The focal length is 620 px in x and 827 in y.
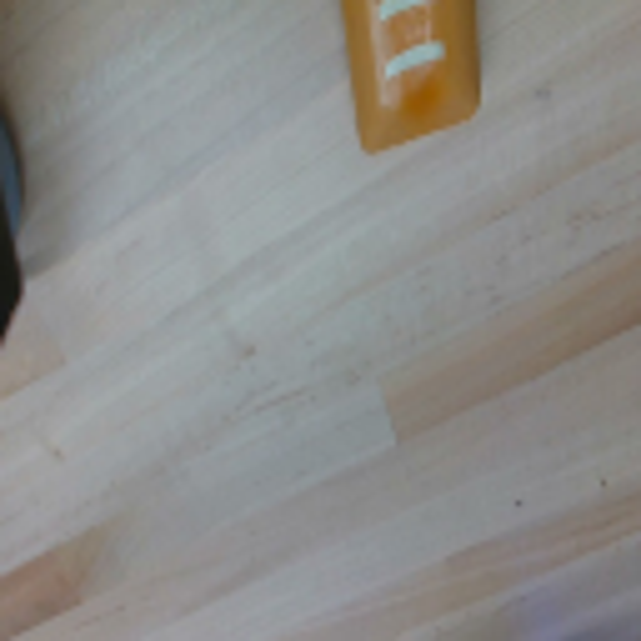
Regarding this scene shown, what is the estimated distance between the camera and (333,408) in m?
0.30

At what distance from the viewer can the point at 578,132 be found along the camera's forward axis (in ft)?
0.82

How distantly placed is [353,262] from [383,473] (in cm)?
9.2

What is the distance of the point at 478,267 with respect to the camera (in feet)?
0.91

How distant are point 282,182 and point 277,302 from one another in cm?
4.4

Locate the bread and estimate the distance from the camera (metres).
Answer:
[408, 62], 0.226 metres

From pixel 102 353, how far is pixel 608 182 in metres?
0.23

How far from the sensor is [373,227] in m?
0.27

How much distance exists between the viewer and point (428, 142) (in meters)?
0.25

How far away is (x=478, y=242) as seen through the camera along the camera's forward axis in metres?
0.27

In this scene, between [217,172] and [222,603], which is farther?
[222,603]

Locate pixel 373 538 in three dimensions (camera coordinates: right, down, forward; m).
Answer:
(0.028, 0.090, 0.339)

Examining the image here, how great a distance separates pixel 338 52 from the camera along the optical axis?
24.0cm

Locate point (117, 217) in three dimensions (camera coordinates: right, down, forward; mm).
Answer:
(-86, -32, 264)

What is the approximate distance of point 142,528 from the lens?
0.33 m

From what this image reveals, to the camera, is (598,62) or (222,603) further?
(222,603)

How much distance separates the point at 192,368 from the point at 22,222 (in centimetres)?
8.7
